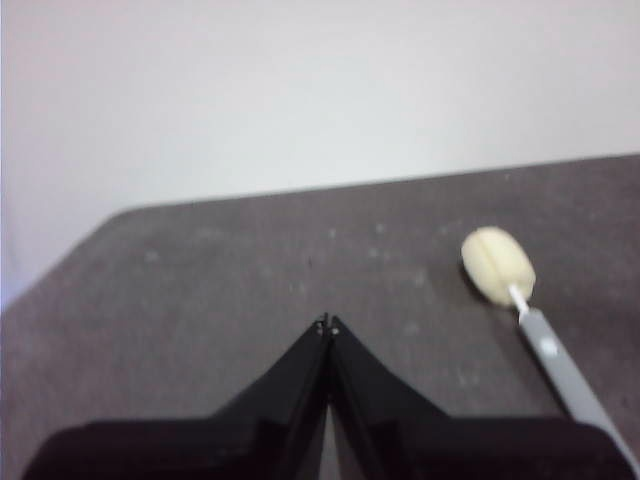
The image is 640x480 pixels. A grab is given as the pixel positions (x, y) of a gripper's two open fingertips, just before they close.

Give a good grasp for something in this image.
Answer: [[489, 321], [549, 308]]

